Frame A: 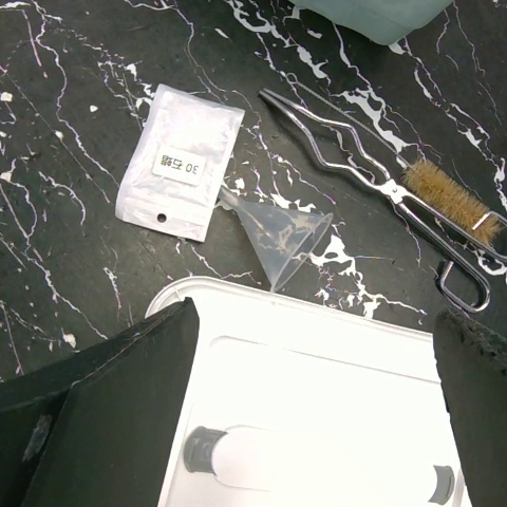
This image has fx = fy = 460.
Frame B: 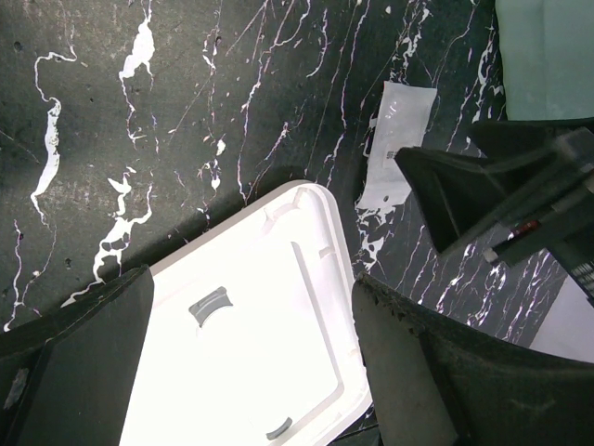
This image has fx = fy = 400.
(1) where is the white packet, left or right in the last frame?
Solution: Right.
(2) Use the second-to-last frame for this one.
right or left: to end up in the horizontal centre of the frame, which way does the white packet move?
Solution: Right.
